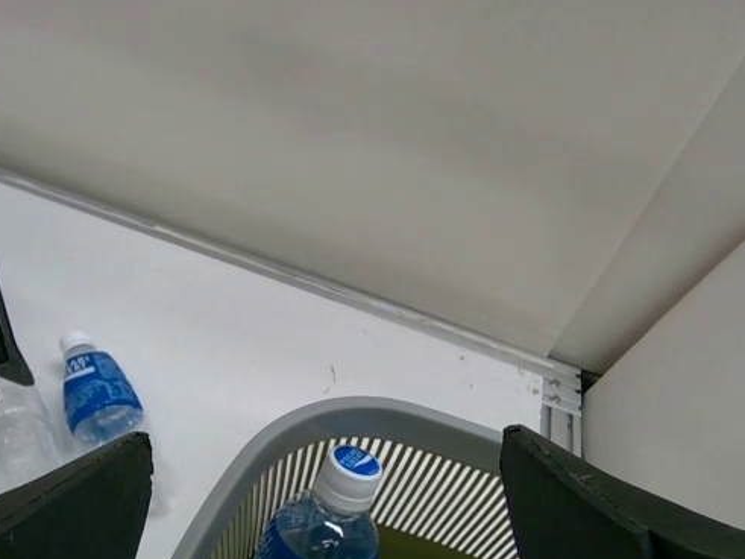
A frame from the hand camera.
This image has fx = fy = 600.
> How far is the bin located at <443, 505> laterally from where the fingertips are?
right by 60 millimeters
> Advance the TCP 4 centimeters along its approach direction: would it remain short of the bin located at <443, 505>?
yes
